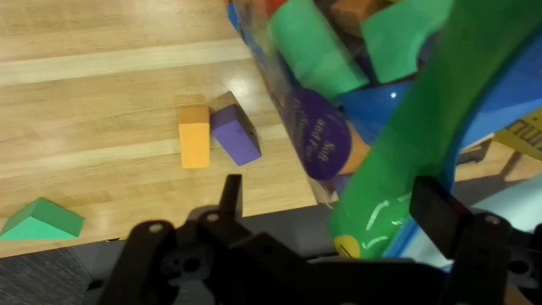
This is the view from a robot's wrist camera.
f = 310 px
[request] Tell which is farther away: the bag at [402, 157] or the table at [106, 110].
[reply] The table.
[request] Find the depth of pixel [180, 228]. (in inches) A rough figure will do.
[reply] ~5 inches.
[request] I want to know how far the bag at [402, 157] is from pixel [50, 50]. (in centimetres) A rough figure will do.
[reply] ~37 centimetres.
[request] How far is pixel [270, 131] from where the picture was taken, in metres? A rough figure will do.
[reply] ~0.46 metres.
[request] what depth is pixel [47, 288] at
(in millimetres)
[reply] ~2487 millimetres.
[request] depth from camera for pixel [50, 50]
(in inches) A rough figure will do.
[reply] ~13 inches.
